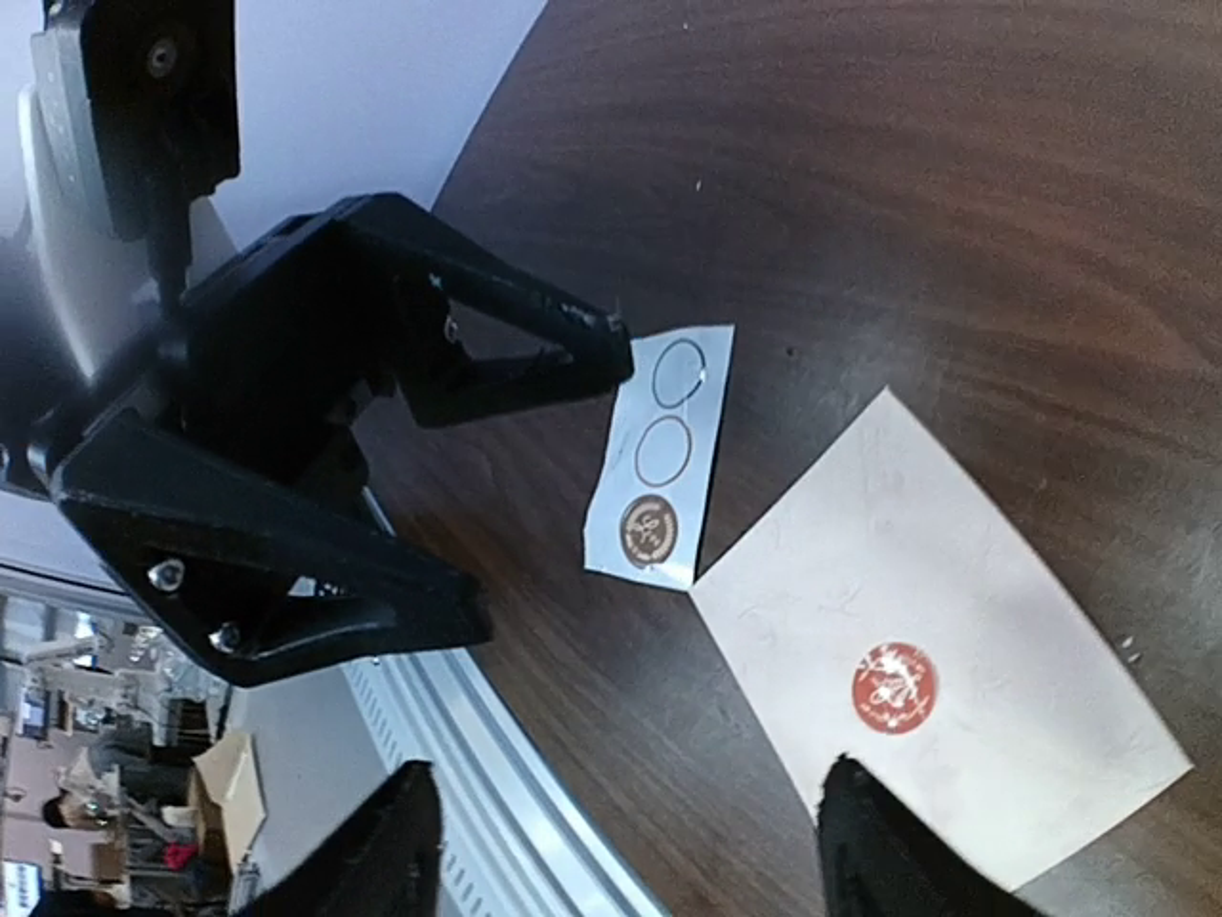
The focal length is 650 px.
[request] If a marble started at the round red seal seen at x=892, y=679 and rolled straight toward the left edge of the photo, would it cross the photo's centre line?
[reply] yes
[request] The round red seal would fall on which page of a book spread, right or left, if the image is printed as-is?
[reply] right
